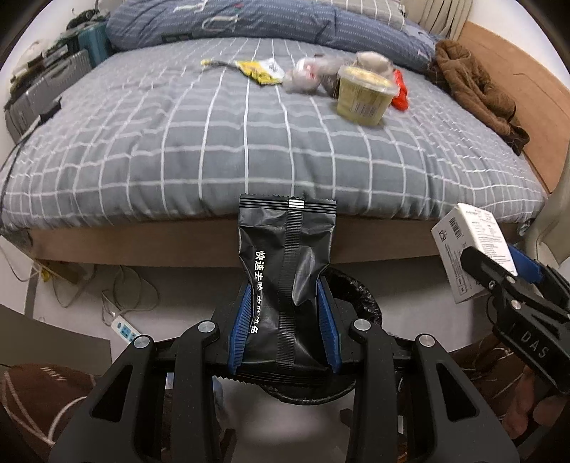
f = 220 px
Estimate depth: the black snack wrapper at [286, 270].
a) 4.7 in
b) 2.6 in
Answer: a)
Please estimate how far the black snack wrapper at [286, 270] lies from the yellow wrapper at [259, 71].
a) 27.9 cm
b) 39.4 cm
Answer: b)
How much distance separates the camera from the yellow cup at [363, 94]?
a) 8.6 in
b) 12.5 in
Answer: a)
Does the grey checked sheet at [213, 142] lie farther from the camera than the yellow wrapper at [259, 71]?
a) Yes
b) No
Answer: b)
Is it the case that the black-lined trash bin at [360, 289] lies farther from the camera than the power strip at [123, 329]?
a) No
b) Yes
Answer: a)
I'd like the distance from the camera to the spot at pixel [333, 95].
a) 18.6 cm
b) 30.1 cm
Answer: b)
